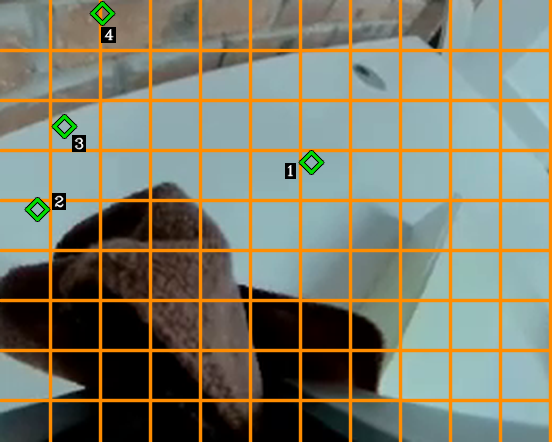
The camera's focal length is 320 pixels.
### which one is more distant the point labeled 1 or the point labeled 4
the point labeled 1

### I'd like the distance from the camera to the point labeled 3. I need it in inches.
~7.3 inches

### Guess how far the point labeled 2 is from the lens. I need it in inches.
~6.0 inches

